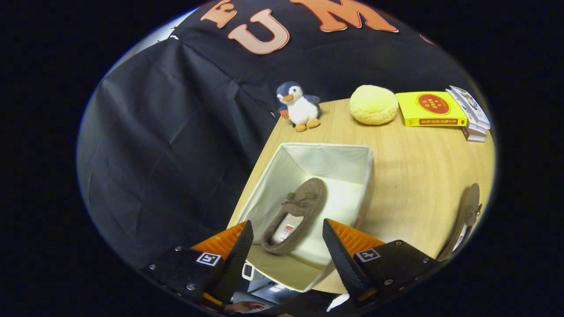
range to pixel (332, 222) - 128 mm
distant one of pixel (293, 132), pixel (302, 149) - pixel (293, 132)
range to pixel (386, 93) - 310 mm
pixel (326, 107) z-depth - 575 mm
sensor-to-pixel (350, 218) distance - 282 mm
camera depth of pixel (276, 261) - 227 mm
